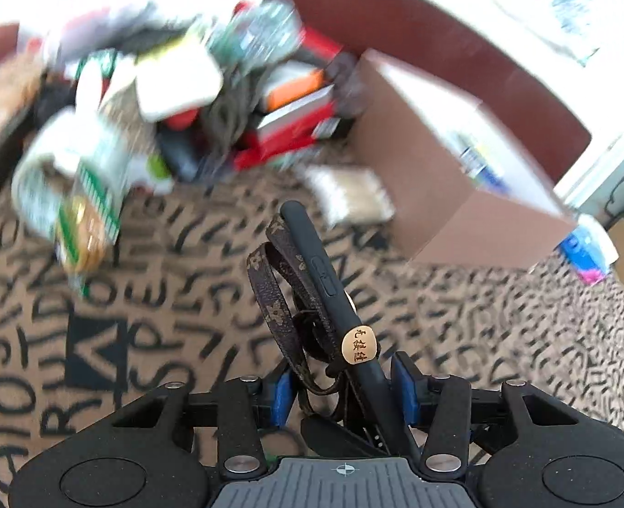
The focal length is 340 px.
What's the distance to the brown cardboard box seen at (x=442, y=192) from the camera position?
about 0.304 m
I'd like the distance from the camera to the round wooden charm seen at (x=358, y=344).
about 0.117 m
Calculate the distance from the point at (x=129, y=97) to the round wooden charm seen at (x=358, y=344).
about 0.292 m
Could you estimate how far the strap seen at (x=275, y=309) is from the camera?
about 0.134 m
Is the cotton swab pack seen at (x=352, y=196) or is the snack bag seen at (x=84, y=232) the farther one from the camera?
the cotton swab pack
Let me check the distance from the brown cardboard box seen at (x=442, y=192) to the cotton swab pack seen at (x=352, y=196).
about 0.093 m
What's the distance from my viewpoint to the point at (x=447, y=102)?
about 0.531 m
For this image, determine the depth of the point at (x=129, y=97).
about 0.258 m
